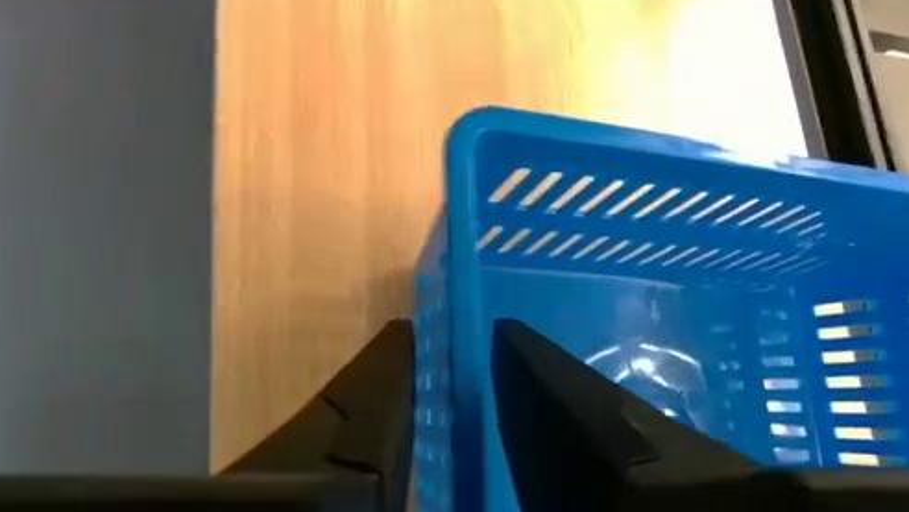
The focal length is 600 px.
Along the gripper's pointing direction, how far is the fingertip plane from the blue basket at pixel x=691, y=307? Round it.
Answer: around 7 cm
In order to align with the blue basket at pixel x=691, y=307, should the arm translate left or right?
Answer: right
